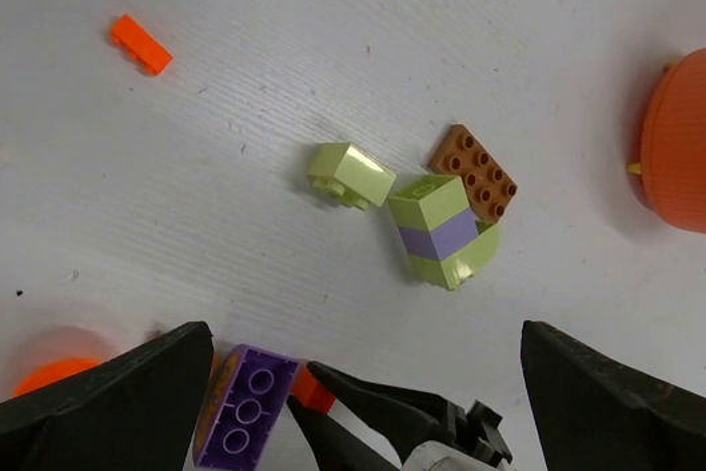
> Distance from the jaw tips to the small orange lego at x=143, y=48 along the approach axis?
12.9 cm
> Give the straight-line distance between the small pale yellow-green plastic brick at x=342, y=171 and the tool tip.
12.1 cm
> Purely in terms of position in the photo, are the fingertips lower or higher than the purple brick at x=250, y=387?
higher
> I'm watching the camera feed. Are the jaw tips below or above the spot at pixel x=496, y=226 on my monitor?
below
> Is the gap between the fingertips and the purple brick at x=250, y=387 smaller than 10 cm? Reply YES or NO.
NO
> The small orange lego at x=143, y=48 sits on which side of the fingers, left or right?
left
